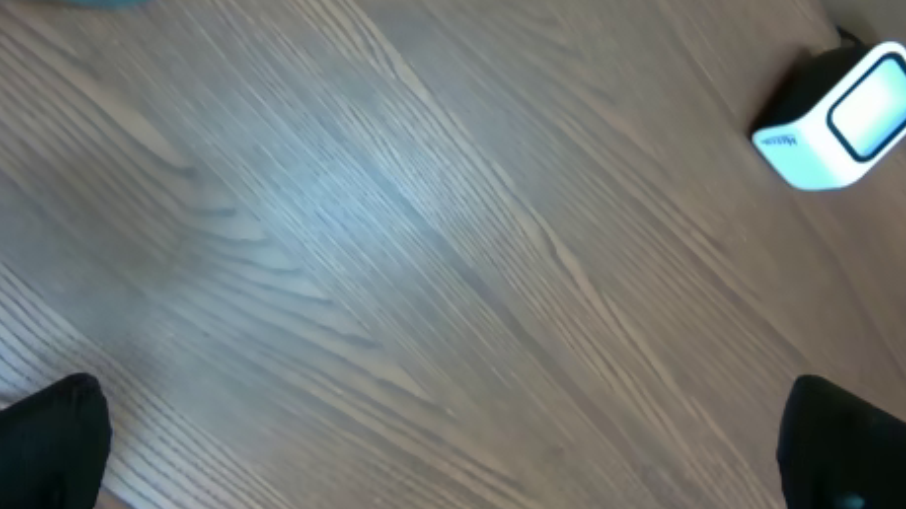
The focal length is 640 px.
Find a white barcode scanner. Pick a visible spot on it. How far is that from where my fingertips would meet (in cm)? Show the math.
Where the fingertips would meet: at (427, 412), depth ≈ 9.5 cm
White barcode scanner: at (849, 103), depth ≈ 54.9 cm
Ahead = object depth - fingertip depth = 54.9 - 9.5 = 45.4 cm
Right of the fingertips ≈ 36.1 cm
Down from the fingertips ≈ -10.5 cm
Straight-line distance = sqrt(ahead^2 + right^2 + down^2) = sqrt(45.4^2 + 36.1^2 + (-10.5)^2) = 58.9 cm
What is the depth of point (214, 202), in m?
0.428
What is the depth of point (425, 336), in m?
0.487
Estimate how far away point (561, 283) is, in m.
0.531
